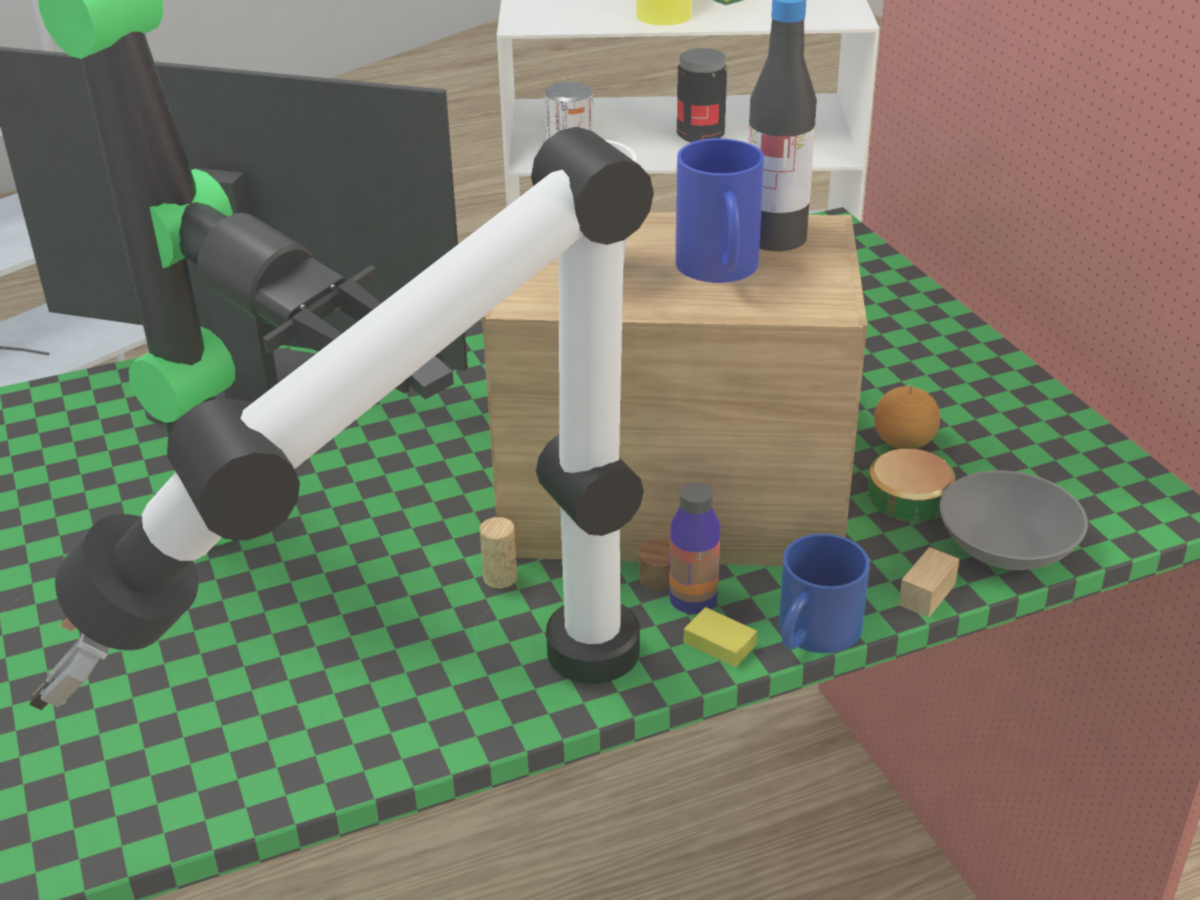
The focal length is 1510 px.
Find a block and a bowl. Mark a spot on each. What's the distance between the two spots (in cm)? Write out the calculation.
Block: at (928, 582), depth ≈ 139.0 cm
Bowl: at (1013, 519), depth ≈ 150.6 cm
Difference across the image ≈ 12.2 cm
Depth difference = 150.6 - 139.0 = 11.6 cm
Straight-line distance = √(difference across the image² + depth difference²) = √(12.2² + 11.6²) = 16.8 cm
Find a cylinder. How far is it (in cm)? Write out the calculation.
Pixel: (655, 565)
Edge pixels: (654, 540), (654, 589)
Apparent size = 589 - 540 = 49 px
True size ≈ 4.7 cm
Depth = focal length · true size / apparent size = 1510 · 4.7 / 49 = 144.8 cm
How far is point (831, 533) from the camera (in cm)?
143.3
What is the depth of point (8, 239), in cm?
294.1
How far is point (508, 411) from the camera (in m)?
1.377
